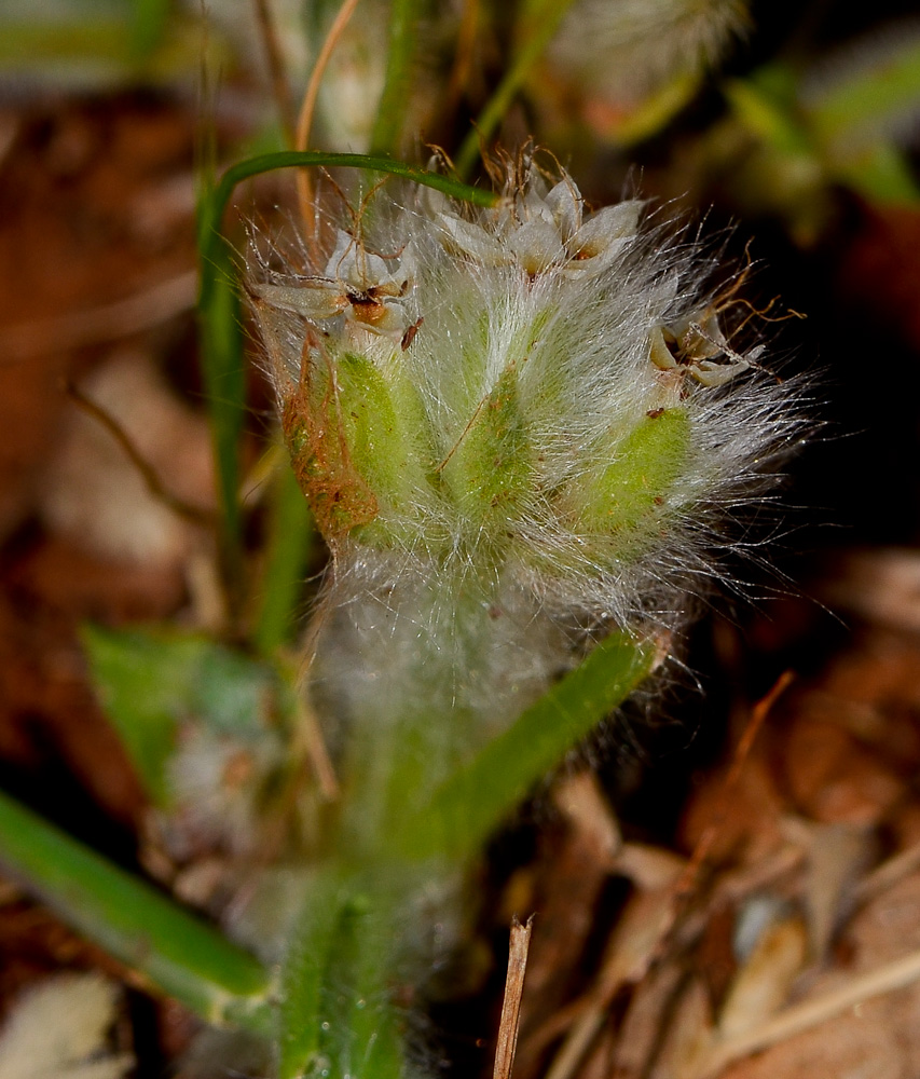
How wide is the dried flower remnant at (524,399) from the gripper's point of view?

About 1.1 centimetres.

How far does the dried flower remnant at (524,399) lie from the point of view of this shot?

About 3.4 centimetres.

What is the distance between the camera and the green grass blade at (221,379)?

About 4.2 centimetres.

